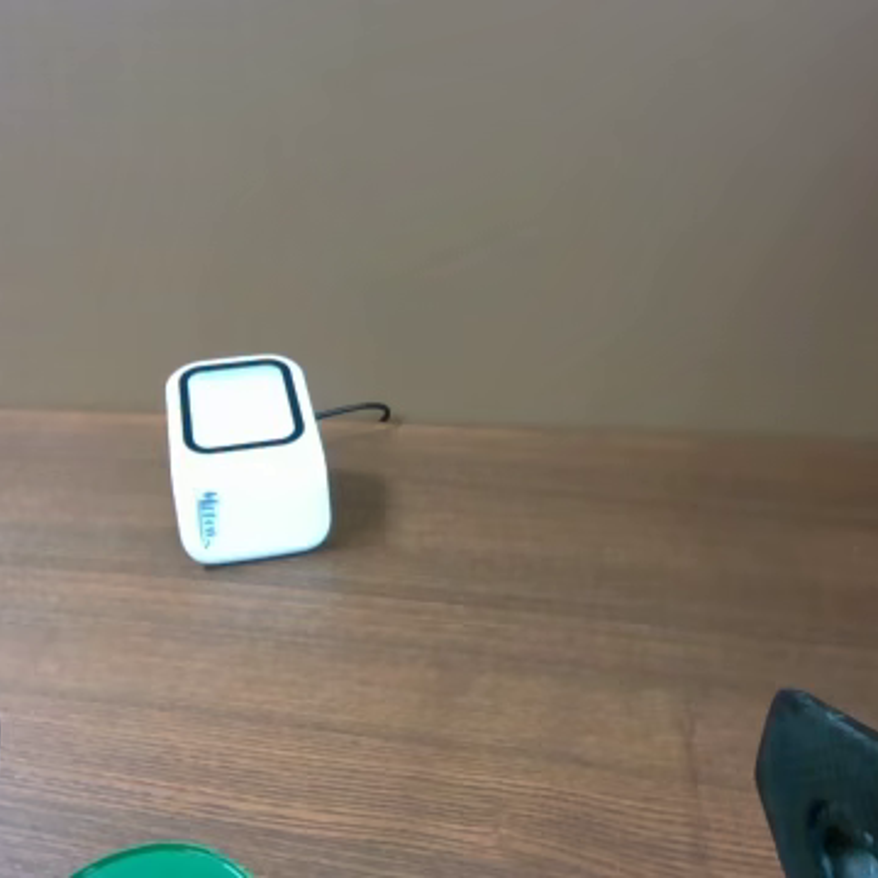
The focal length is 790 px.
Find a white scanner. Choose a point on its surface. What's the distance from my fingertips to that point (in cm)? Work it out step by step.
Where the fingertips would meet: pixel (375, 727), depth ≈ 9.5 cm
White scanner: pixel (247, 454), depth ≈ 46.9 cm
Forward = object depth − fingertip depth = 46.9 − 9.5 = 37.4 cm
Right of the fingertips ≈ -7.6 cm
Down from the fingertips ≈ -2.4 cm
Straight-line distance = √(forward² + right² + down²) = √(37.4² + (-7.6)² + (-2.4)²) = 38.2 cm
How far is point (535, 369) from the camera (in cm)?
62.1
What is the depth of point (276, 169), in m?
0.58
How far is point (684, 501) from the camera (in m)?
0.53
